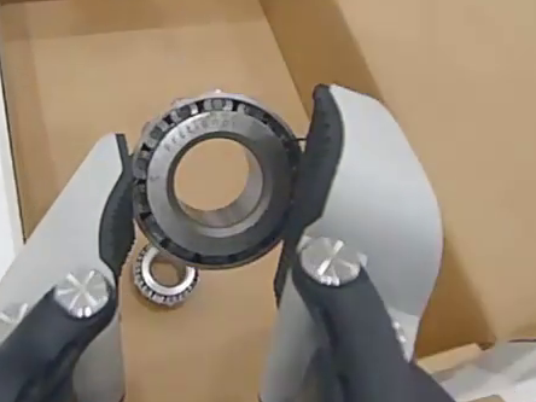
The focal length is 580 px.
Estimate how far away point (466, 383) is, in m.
0.280
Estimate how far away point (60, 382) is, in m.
0.081
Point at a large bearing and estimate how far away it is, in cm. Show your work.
Position in the image: (234, 233)
Endpoints: (195, 265), (229, 94)
Apparent span = sqrt((229 - 195)**2 + (265 - 94)**2) = 174 px
Actual span ~ 3.9 cm
Depth = focal length * actual span / apparent span = 580 * 3.9 / 174 = 13.0 cm
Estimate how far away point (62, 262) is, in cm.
9.6
